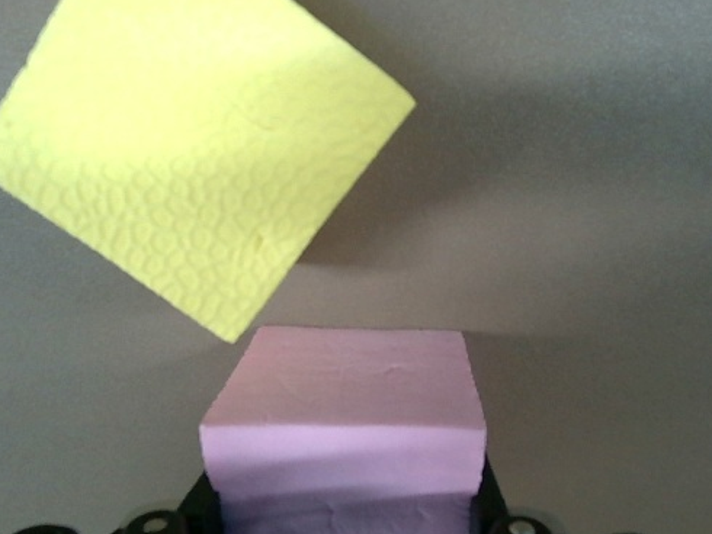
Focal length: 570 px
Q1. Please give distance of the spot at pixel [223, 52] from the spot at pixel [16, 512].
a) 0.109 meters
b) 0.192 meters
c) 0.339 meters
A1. b

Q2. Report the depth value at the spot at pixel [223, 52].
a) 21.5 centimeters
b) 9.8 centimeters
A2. b

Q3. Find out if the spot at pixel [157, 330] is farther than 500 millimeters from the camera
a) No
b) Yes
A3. a

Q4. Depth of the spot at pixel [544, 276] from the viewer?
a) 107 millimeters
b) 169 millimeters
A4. b

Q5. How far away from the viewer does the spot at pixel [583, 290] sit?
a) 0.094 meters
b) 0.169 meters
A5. b

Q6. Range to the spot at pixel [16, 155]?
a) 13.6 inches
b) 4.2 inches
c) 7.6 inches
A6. b

